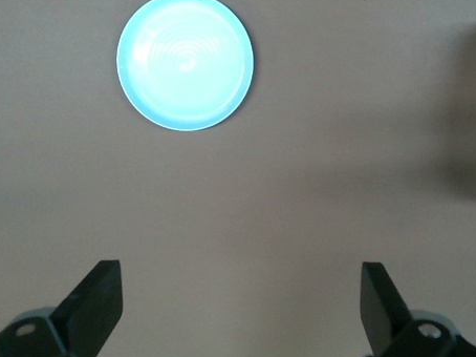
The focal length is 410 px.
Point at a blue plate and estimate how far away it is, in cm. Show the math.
Location: (185, 56)
Endpoints: (117, 61), (253, 61)
Size in pixels = 253 - 117 = 136 px
Real size ~ 18.6 cm
Distance from the camera = focal length * real size / size in pixels = 410 * 18.6 / 136 = 56.1 cm
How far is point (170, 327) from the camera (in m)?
0.623
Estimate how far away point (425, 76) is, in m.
0.570
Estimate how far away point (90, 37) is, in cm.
56.5
